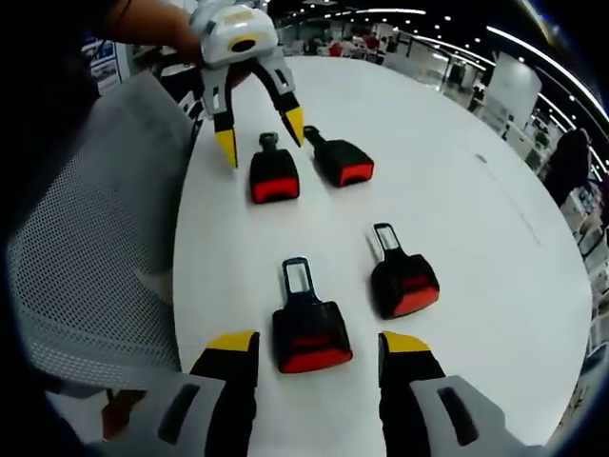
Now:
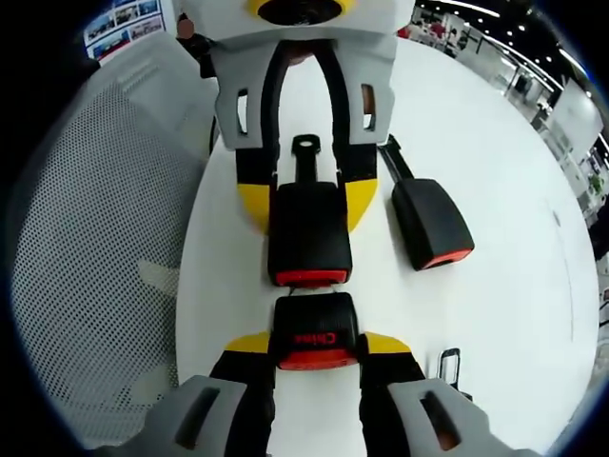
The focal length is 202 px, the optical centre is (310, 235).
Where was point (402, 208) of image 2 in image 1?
[322, 157]
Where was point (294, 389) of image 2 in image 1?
[270, 280]
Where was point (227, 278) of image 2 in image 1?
[213, 218]
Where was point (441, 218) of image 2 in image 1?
[346, 154]
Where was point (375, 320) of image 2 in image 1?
[318, 221]
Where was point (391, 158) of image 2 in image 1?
[314, 138]
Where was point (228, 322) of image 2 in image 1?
[215, 243]
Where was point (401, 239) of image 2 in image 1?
[326, 177]
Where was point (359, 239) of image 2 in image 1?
hidden
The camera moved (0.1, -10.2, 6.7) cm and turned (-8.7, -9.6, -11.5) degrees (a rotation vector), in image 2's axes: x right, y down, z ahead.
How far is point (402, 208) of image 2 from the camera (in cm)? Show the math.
Same point in image 1: (322, 157)
Lens distortion: too large to triangulate
Estimated depth ≈ 14.8 cm
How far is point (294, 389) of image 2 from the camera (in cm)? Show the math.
Same point in image 1: (270, 280)
Lens distortion: too large to triangulate
Estimated depth ≈ 11.3 cm
